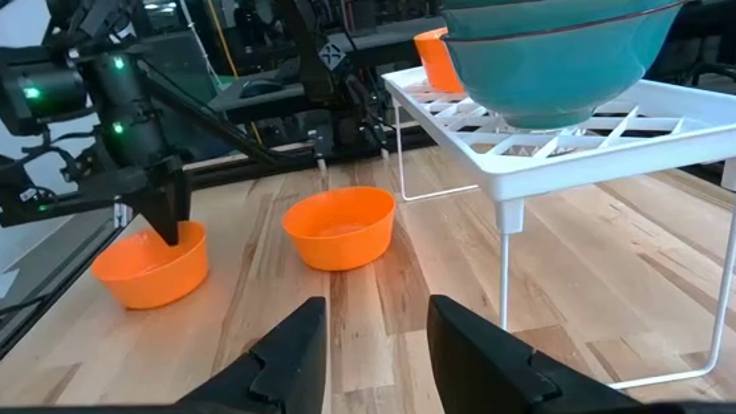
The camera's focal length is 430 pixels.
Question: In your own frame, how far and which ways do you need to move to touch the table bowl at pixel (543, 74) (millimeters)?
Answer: 87 mm right, 58 mm up, 125 mm forward

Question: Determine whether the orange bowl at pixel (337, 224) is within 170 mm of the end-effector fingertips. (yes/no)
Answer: no

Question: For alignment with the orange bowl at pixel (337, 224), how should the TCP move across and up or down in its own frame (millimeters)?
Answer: 14 mm left, 105 mm down

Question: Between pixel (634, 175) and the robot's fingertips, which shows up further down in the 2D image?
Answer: the robot's fingertips

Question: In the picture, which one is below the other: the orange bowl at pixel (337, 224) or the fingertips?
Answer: the fingertips

